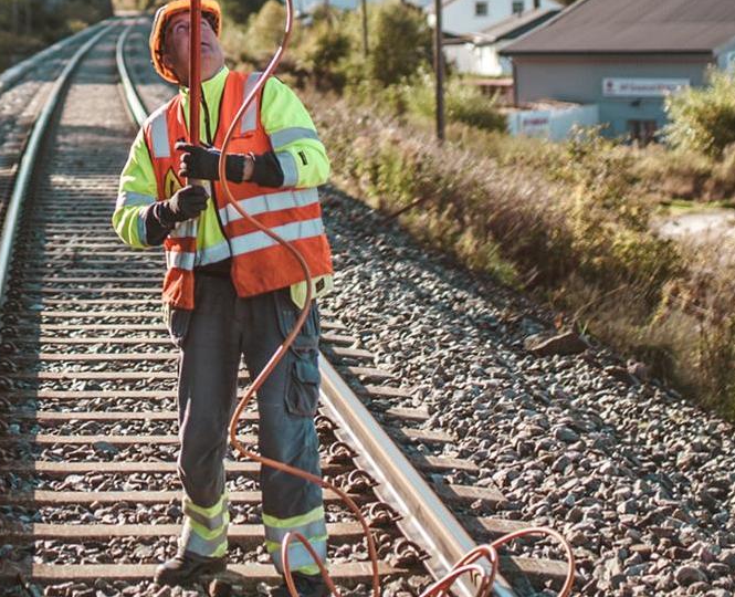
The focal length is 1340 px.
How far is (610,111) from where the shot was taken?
48.2 meters

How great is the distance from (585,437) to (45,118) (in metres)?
15.3

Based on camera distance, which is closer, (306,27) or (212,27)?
(212,27)

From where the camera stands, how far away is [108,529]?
5.01 meters

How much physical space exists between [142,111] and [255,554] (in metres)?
16.2

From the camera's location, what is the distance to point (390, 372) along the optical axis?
7276 mm

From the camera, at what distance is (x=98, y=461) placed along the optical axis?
19.0ft

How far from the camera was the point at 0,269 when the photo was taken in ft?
29.2

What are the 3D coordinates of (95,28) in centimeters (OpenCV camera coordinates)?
(-1515, -1507, 7382)

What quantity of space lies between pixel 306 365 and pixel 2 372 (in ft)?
9.65

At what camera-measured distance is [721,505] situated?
583 cm

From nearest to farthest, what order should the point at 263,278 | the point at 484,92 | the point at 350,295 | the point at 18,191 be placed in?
the point at 263,278 → the point at 350,295 → the point at 18,191 → the point at 484,92

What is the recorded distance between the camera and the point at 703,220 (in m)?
27.0

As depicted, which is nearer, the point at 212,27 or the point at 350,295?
the point at 212,27

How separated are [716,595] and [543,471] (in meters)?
1.28

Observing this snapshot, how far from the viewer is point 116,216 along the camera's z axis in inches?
179

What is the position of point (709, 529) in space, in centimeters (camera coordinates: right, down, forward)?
(137, 93, 549)

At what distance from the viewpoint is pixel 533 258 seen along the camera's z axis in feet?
40.8

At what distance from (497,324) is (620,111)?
4074cm

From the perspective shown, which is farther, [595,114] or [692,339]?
[595,114]

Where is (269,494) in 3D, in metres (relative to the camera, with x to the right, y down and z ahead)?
(-0.34, 0.68, 4.62)

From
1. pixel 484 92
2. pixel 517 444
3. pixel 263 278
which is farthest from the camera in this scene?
pixel 484 92

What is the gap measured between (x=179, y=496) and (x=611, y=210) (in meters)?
9.55
